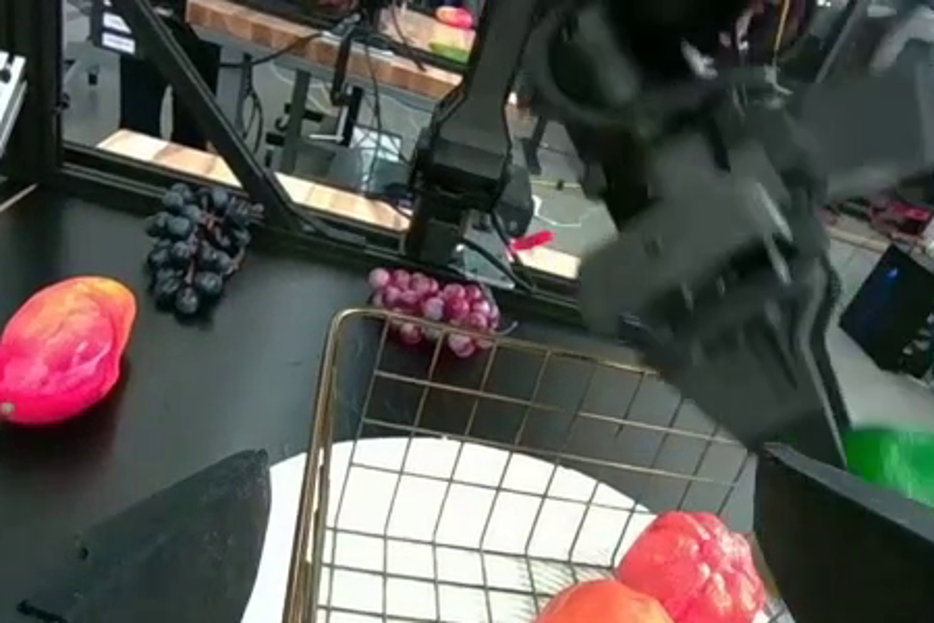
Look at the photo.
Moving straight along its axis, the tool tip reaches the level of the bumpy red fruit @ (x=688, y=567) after 19.2 cm.
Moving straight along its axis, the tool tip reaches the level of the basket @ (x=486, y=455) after 31.7 cm.
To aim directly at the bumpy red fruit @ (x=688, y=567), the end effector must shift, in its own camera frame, down.
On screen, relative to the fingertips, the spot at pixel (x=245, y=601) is lower.
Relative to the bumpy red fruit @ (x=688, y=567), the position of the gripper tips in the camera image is higher.
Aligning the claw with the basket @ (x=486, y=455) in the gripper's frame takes 0.6 cm to the right and 16.1 cm down.
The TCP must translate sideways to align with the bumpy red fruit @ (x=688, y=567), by 10.5 cm to the right.
